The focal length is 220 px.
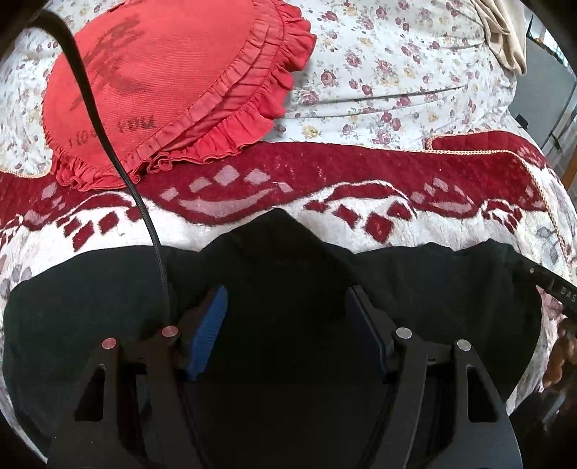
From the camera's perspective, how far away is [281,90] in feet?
0.783

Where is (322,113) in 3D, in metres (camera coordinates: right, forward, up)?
(0.059, 0.309, 0.194)

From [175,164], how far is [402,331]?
0.242 m

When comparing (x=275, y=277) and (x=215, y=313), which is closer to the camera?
(x=215, y=313)

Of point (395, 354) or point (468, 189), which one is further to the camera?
point (468, 189)

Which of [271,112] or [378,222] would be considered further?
[271,112]

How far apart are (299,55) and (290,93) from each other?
0.071 meters

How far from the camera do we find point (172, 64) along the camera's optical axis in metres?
0.155

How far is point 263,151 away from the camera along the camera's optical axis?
23.4cm

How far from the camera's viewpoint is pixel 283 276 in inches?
4.81

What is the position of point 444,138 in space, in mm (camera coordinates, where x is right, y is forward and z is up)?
(318, 330, 196)

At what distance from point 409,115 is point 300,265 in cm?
38.2

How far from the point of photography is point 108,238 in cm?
14.4

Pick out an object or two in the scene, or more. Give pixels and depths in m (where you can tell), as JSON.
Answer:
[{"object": "black pants", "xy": [108, 307]}, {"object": "blanket", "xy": [325, 231], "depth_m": 0.171}]

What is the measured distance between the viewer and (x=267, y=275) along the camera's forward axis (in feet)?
0.400

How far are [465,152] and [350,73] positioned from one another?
0.243 m

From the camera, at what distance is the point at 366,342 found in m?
0.080

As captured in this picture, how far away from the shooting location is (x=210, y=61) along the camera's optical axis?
6.65 inches
